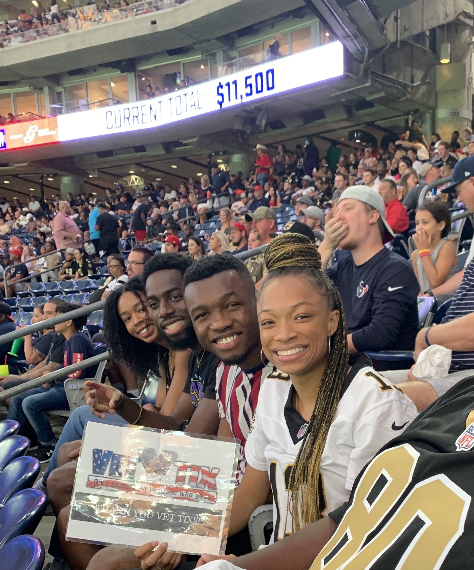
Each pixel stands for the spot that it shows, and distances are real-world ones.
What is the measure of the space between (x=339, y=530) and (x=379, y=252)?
1.91 m

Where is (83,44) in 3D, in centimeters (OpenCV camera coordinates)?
(-491, -767, 1692)

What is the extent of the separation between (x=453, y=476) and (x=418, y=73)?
49.9 ft

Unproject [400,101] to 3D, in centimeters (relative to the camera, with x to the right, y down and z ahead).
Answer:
(427, -479, 1384)

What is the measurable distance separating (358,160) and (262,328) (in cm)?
1118

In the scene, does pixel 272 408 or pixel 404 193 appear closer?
pixel 272 408

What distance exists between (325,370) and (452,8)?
15.6m

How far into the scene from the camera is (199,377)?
227 cm

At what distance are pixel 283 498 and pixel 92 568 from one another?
23.6 inches

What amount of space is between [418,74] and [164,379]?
1388 centimetres

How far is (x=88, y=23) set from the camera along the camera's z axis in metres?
17.0

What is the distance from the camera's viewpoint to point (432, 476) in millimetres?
889

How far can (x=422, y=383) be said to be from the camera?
185cm

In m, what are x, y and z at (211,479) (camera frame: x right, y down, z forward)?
(-0.07, 0.50, 1.37)

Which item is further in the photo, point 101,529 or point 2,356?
point 2,356

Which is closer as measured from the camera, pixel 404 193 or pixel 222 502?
pixel 222 502

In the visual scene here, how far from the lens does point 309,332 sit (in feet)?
4.56

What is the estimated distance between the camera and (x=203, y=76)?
711 inches

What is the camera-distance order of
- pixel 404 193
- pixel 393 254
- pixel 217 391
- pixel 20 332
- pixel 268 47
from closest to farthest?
1. pixel 217 391
2. pixel 393 254
3. pixel 20 332
4. pixel 404 193
5. pixel 268 47

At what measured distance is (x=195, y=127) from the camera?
16.4 metres

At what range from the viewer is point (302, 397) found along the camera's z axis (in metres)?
1.45

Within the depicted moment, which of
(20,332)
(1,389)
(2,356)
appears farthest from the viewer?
(2,356)

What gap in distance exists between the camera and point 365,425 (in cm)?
125
